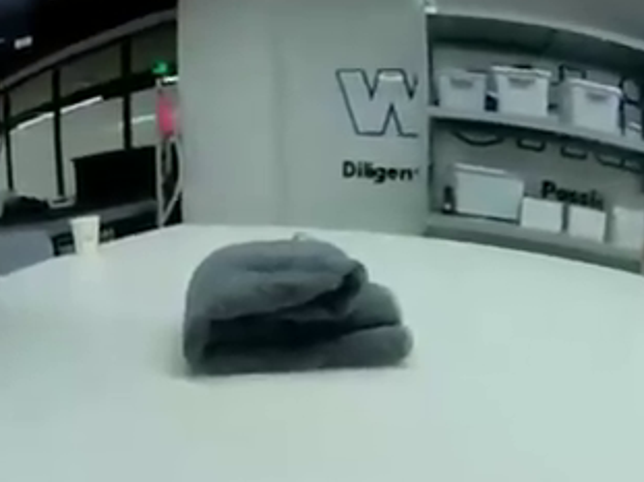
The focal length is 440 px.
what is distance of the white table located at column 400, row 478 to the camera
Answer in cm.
about 22.4 centimetres
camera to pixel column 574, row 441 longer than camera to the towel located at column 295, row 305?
no
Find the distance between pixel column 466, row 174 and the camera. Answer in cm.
about 229.1 centimetres
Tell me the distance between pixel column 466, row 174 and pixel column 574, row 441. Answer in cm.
about 218.0 centimetres
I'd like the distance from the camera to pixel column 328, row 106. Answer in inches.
about 111.9 inches
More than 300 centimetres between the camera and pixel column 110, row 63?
yes
